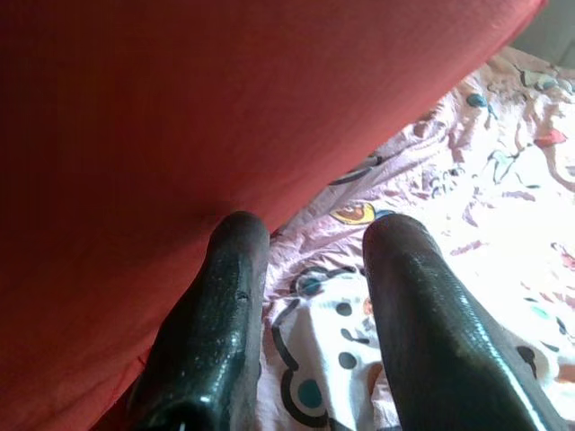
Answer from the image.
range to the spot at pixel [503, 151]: 0.734 m
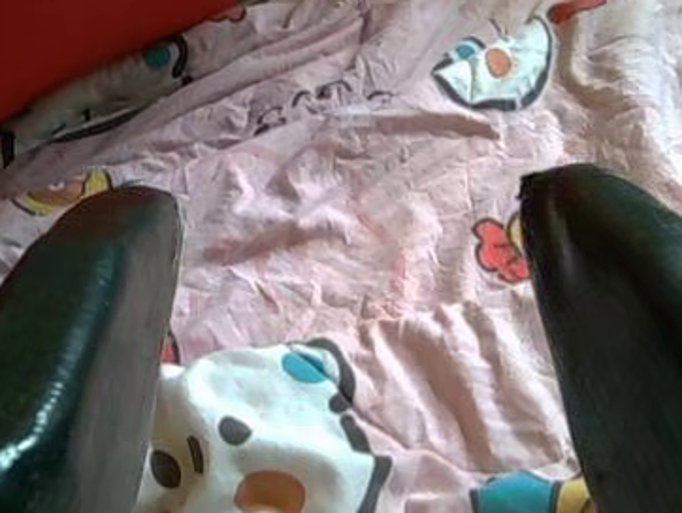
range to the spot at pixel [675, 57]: 0.712 m
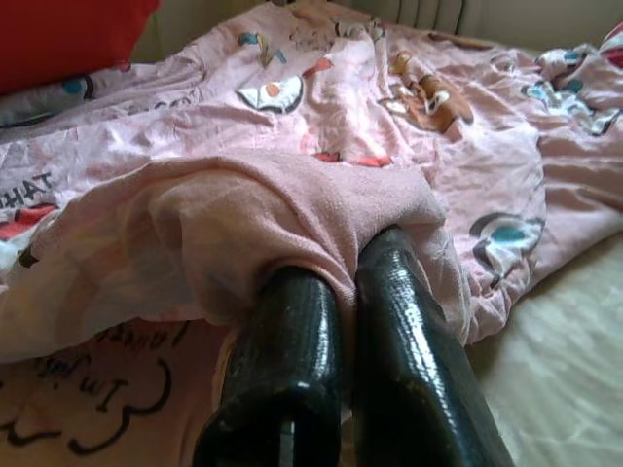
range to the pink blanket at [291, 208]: 0.074 m
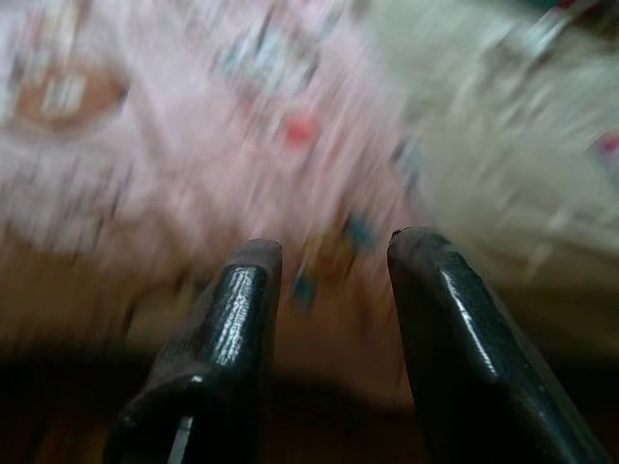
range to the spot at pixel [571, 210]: 0.588 m
